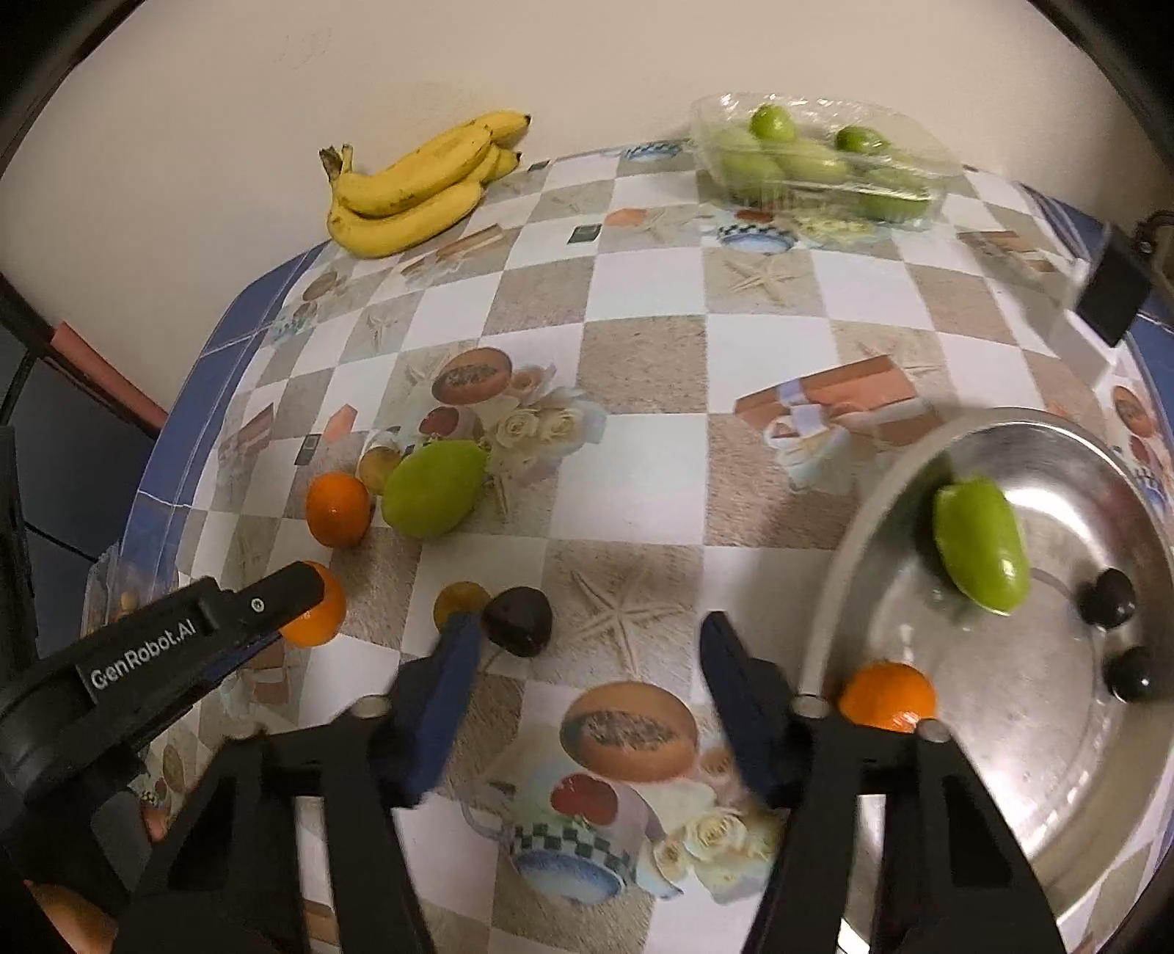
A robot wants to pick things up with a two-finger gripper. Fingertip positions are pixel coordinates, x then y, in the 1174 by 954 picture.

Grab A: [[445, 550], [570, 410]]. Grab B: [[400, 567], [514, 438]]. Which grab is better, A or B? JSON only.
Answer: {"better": "B", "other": "slips"}

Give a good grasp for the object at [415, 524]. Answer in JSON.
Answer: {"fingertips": [[395, 545], [504, 443]]}

